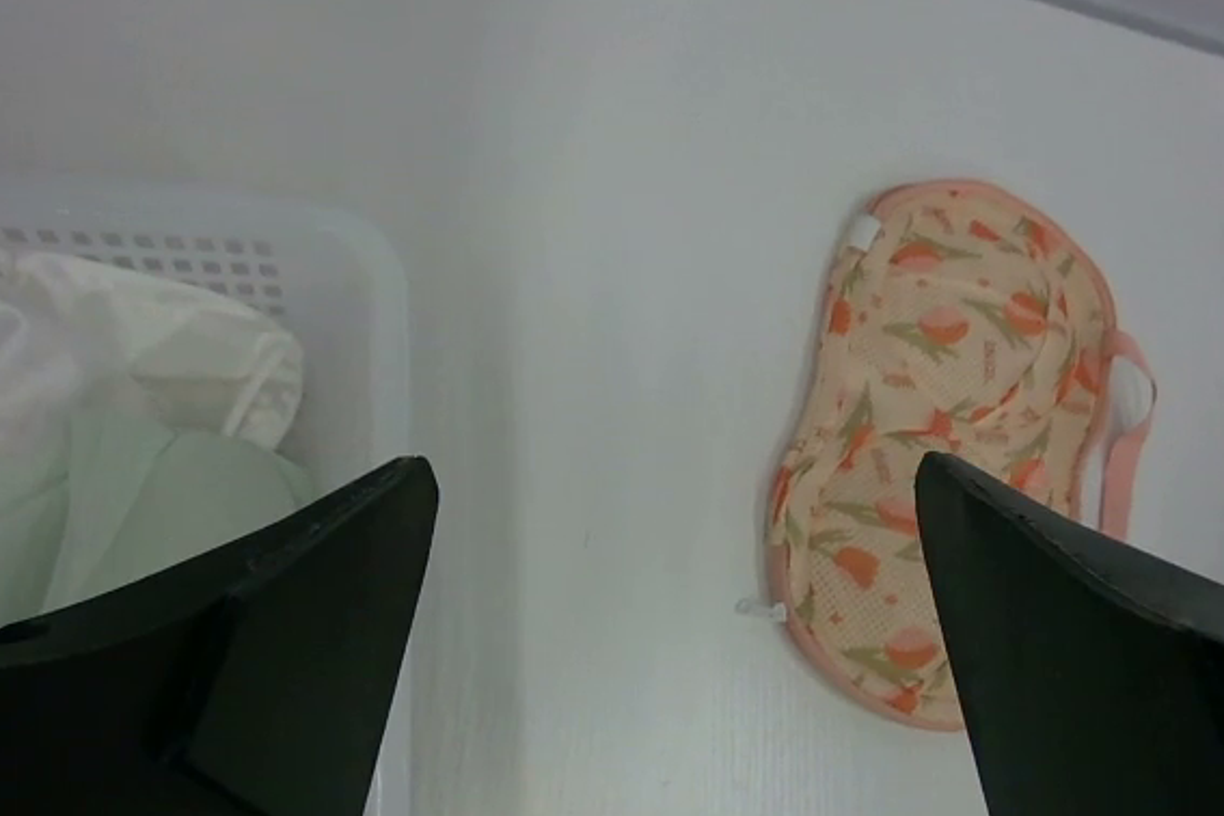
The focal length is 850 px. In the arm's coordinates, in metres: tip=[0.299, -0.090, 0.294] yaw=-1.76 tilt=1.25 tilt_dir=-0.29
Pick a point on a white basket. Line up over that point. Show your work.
White basket: at (290, 238)
Going straight down, the gripper lands at: (507, 609)
Error right in the image ≈ -0.101 m
Error up in the image ≈ 0.125 m
Image right, in the arm's axes = (cos(yaw), sin(yaw)) = (cos(-1.76), sin(-1.76)) = (-0.188, -0.982)
Image up, in the arm's axes = (-sin(yaw), cos(yaw)) = (0.982, -0.188)
Move = error right × image right + error up × image up = -0.101 × (-0.188, -0.982) + 0.125 × (0.982, -0.188) = (0.142, 0.076) m
New position = tip + move = (0.299, -0.090) + (0.142, 0.076) = (0.441, -0.014) m
Distance to move = √(0.142² + 0.076²) = 0.161 m
Lined up before moving (within 0.02 m)? 0.161 ≥ 0.02, so no
